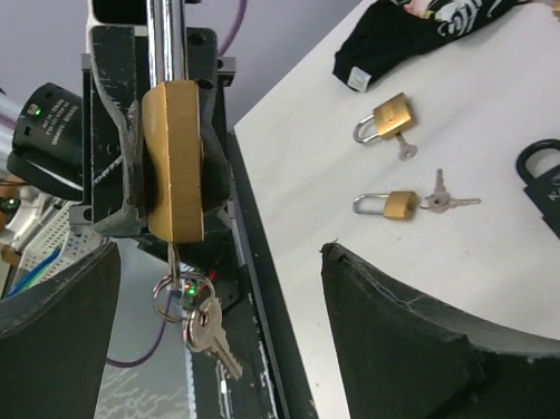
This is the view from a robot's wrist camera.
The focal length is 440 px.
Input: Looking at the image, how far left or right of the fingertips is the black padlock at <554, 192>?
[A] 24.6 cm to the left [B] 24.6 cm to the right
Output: [B]
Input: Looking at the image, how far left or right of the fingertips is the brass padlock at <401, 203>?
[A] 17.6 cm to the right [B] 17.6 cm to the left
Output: [A]
